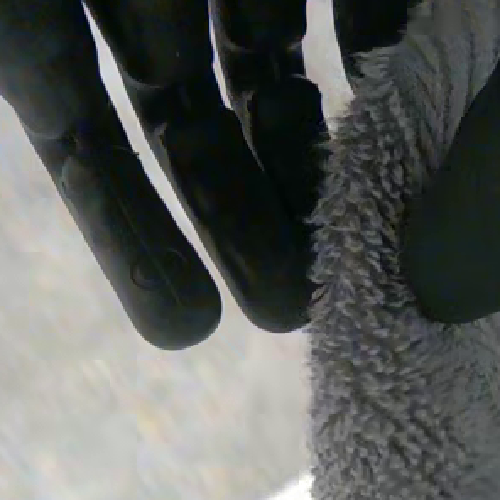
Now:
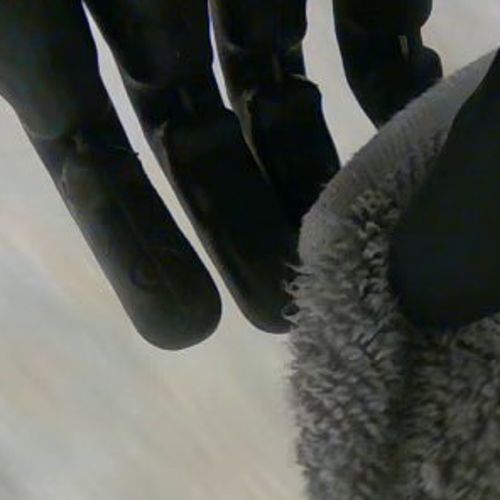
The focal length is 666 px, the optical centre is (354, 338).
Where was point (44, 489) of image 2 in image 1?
out of view
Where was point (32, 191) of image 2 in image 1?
out of view
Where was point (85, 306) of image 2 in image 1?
out of view
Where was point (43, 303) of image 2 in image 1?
out of view
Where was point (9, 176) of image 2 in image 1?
out of view
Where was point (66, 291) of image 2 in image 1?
out of view
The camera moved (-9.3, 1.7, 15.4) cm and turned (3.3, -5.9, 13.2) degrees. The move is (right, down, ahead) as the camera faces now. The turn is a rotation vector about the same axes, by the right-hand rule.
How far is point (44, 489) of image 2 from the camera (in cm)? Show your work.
Match in image 1: out of view, so can't triangulate
Depth by eye ≈ 50.3 cm
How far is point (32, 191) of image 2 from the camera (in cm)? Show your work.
Match in image 1: out of view, so can't triangulate
Depth by eye ≈ 49.6 cm
